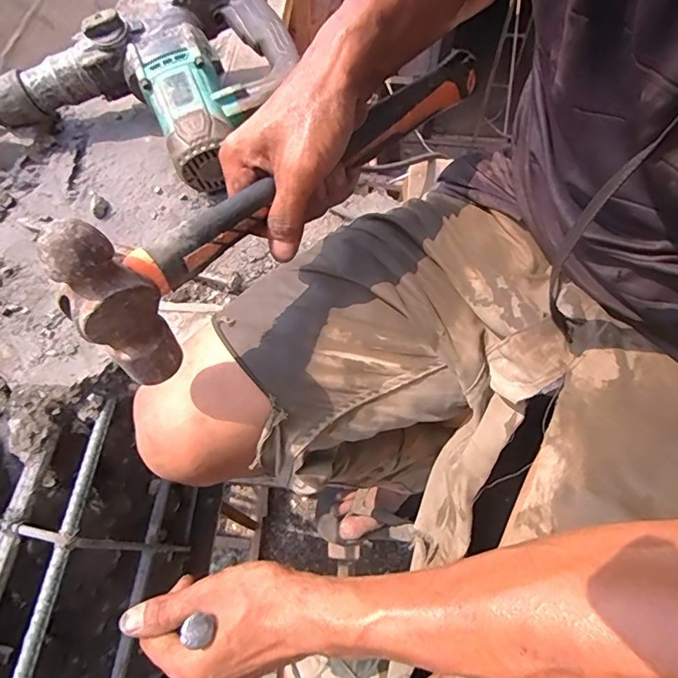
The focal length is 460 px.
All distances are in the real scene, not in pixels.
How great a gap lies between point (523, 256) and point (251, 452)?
0.864 feet

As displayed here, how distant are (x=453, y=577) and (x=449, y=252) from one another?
0.744ft

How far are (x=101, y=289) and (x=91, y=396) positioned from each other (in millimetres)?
262

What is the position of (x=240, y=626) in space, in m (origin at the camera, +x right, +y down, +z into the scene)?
(-0.062, 0.182, 0.300)

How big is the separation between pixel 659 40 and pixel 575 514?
0.26m

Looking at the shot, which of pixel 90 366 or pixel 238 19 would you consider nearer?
pixel 90 366

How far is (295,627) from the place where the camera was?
29.6cm

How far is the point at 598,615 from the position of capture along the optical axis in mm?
208

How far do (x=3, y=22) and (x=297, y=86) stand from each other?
0.91 metres

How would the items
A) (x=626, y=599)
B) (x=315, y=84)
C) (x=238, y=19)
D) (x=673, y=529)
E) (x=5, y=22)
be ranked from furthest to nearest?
(x=5, y=22) > (x=238, y=19) > (x=315, y=84) > (x=673, y=529) > (x=626, y=599)

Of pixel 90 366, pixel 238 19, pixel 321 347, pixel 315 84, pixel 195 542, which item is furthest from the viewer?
pixel 195 542

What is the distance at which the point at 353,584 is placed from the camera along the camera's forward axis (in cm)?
29.8

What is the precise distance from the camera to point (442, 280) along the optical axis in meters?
0.37

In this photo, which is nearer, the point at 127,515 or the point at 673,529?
the point at 673,529

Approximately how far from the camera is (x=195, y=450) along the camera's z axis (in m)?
0.36

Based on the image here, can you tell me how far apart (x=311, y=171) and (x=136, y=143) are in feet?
1.40

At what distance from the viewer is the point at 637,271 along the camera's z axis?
0.29 meters

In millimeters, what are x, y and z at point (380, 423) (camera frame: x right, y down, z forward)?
(35, 70, 386)

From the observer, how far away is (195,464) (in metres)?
0.37

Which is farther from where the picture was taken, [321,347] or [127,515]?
[127,515]

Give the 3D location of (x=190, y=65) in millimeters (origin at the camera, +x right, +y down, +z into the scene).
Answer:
(-167, -308, 523)

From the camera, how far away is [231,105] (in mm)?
520

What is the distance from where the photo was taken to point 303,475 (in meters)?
0.40
